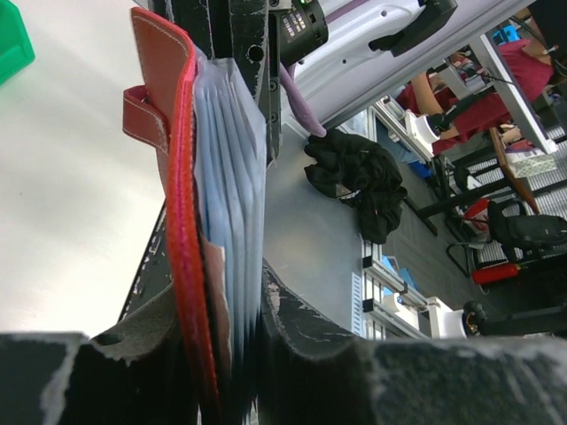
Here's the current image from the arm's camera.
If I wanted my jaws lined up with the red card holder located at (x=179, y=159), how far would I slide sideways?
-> left by 0.9 cm
